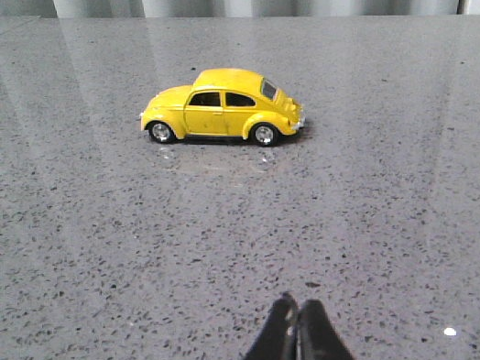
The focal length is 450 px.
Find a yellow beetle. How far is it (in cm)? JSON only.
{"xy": [231, 103], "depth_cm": 29.0}
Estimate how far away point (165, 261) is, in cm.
20.7
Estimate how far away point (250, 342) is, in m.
0.169
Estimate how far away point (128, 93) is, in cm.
38.1
